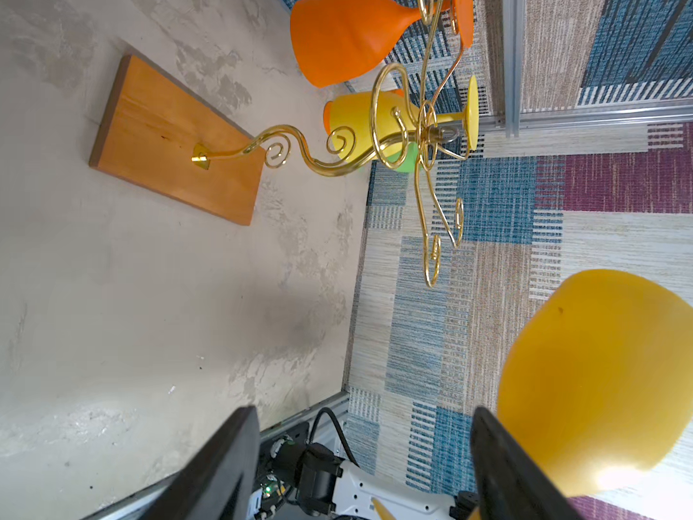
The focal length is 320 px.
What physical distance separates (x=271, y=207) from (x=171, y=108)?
0.23 m

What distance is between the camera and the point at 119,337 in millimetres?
389

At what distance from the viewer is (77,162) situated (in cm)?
33.3

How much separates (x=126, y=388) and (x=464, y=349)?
27.23 inches

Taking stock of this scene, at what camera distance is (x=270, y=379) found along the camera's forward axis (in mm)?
634

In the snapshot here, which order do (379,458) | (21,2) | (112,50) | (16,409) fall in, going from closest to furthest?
1. (21,2)
2. (16,409)
3. (112,50)
4. (379,458)

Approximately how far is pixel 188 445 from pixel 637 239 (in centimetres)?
91.8

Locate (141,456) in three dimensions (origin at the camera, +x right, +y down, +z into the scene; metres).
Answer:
(-0.253, 0.227, 0.431)

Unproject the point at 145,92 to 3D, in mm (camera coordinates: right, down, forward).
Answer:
(-221, -174, 360)

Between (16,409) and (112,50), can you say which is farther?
(112,50)

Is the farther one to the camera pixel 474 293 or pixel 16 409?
pixel 474 293

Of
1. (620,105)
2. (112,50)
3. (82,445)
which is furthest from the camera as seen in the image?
(620,105)

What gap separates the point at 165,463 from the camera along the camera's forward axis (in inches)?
18.14

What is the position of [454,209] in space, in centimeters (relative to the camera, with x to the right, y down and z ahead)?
(29.7, -13.3, 87.2)

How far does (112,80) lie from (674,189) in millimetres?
996

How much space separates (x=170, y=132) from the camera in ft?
1.28

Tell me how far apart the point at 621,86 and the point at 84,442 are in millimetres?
1034

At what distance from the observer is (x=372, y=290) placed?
956 millimetres

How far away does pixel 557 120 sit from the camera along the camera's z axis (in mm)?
753

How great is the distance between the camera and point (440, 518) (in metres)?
0.52

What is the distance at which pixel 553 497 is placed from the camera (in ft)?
0.22

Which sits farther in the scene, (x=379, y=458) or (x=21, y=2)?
(x=379, y=458)
